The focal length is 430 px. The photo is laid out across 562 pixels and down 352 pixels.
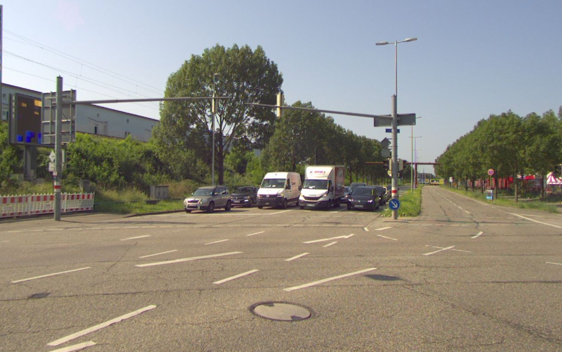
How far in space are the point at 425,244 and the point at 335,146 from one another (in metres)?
58.3

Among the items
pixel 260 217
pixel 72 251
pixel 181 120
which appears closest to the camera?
pixel 72 251

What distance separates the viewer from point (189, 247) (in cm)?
1063

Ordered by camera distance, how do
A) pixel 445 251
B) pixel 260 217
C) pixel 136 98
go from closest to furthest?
1. pixel 445 251
2. pixel 136 98
3. pixel 260 217

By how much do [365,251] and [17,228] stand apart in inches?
519

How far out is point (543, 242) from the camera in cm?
1440

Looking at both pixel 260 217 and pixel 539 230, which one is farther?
pixel 260 217

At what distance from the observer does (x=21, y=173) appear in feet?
78.5

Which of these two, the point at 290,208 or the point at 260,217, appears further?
the point at 290,208

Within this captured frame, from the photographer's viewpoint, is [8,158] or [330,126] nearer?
[8,158]

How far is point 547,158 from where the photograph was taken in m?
40.9

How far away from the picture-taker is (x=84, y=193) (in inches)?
885

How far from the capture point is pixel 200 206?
25.3 m

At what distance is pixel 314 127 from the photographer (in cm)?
5971

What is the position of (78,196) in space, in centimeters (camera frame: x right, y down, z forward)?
(-1089, 105, 2209)

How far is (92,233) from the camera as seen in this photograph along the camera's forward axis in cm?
1375

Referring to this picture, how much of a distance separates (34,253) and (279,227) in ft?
30.2

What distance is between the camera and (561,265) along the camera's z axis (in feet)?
31.5

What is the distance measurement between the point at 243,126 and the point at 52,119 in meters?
19.5

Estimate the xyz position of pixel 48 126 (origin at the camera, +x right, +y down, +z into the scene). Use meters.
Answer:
(-11.12, -2.28, 19.43)

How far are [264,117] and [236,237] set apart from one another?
2432 cm

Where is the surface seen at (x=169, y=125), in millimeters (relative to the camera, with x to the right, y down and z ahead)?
(-9995, -4357, 37757)

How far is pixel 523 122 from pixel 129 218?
36.8 m
